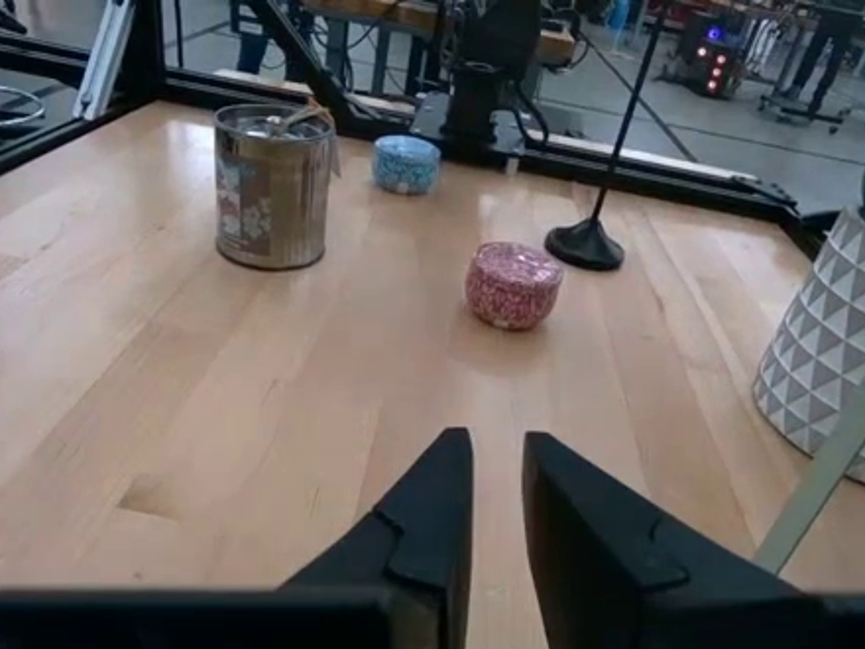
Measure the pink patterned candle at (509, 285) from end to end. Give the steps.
True size ≈ 6.0 cm
Edges: (468, 271), (556, 301)
Size in pixels = √((556 - 468)² + (301 - 271)²) = 93 px
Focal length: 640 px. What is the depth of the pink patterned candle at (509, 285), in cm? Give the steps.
Distance from the camera = focal length × true size / size in pixels = 640 × 6.0 / 93 = 41.3 cm
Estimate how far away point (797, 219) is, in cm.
68.8
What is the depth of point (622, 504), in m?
0.08
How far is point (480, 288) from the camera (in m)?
0.42
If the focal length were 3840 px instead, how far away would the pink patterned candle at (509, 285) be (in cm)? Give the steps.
Distance from the camera = focal length × true size / size in pixels = 3840 × 6.0 / 93 = 247.7 cm
